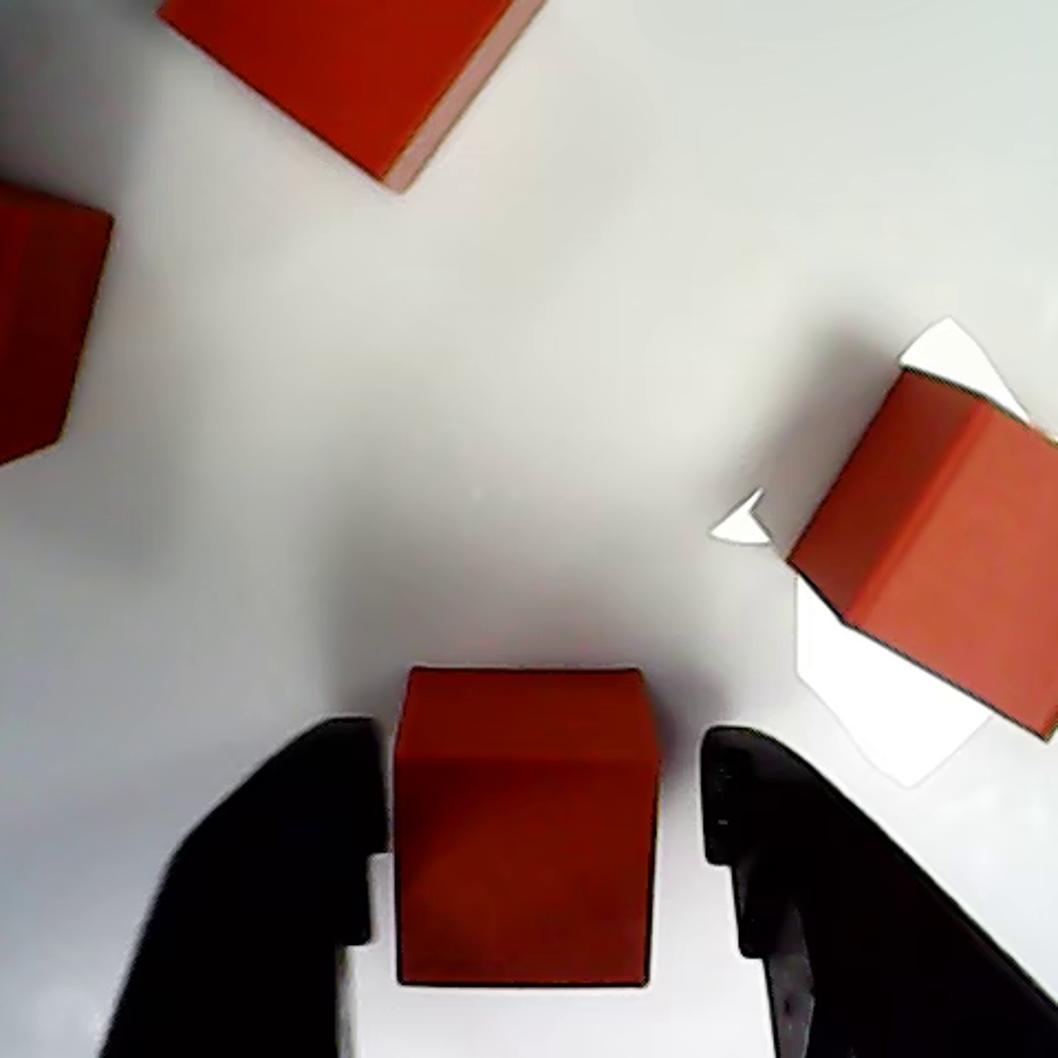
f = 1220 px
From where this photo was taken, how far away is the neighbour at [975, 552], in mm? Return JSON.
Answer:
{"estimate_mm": 89}
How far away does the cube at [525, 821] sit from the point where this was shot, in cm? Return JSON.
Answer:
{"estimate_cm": 9.2}
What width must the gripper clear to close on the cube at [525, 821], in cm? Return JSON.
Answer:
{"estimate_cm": 2.0}
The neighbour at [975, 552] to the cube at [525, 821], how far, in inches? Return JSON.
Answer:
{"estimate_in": 1.6}
